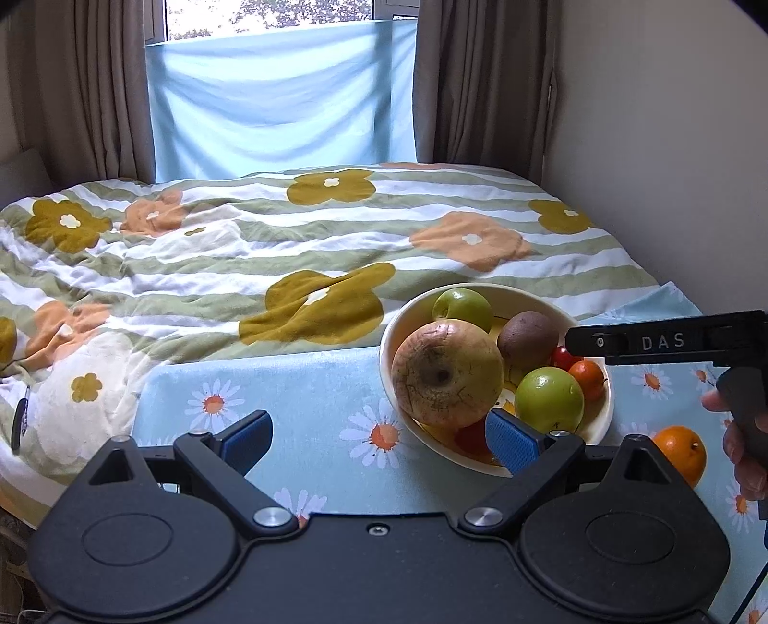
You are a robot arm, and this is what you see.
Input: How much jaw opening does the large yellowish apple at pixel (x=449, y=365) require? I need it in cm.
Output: ~7.0cm
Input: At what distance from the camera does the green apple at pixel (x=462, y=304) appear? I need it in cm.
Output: ~29.2cm
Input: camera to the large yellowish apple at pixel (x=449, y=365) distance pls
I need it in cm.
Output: ~21.0cm
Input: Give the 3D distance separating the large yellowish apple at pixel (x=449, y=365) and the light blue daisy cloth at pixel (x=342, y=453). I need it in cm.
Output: ~10.5cm
